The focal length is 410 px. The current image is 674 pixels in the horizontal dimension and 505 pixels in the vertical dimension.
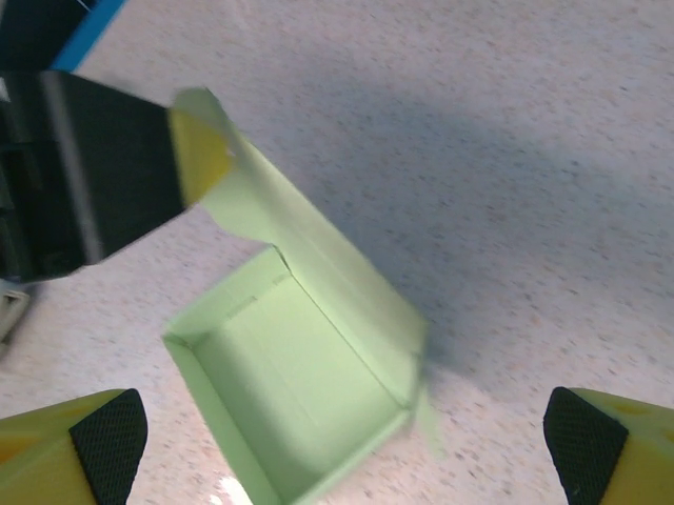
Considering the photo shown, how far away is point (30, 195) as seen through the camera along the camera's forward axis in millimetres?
127

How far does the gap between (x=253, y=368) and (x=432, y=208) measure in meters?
0.188

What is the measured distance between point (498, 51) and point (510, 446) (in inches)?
12.14

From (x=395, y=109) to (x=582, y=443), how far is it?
0.326 meters

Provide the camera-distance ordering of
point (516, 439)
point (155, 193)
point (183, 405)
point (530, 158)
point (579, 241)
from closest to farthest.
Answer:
point (155, 193)
point (516, 439)
point (579, 241)
point (530, 158)
point (183, 405)

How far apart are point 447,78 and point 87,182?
1.029 ft

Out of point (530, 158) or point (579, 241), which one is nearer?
point (579, 241)

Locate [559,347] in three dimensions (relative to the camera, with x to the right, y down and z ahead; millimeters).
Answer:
(142, 58, 262)

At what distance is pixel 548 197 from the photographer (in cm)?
29.5

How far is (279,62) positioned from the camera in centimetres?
42.6

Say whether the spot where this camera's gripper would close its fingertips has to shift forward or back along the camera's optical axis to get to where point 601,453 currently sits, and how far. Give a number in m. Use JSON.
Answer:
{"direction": "back", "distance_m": 0.019}

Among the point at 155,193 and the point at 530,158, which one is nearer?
the point at 155,193

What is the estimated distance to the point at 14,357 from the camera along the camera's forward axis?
16.19 inches

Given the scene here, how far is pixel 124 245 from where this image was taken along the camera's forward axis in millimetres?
137

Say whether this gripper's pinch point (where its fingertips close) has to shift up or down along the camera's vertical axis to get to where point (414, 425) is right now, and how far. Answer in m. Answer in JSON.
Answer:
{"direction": "down", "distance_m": 0.079}

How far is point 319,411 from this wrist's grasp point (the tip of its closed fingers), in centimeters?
21.9

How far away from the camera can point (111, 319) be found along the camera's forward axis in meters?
0.388

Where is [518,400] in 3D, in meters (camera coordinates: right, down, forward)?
(0.114, 0.091, 0.260)

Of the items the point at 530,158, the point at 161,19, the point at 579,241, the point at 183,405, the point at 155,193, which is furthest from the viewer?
the point at 161,19

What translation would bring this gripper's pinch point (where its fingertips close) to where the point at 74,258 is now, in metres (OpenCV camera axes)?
(-0.088, -0.034, 0.041)

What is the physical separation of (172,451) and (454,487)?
0.216 metres

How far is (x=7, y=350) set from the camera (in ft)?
1.366

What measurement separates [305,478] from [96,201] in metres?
0.238

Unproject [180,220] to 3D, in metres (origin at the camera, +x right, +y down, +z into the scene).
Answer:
(-0.153, -0.035, 0.399)

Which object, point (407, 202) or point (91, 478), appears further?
point (407, 202)

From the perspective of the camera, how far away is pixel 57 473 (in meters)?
0.066

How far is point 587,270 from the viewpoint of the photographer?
27.1cm
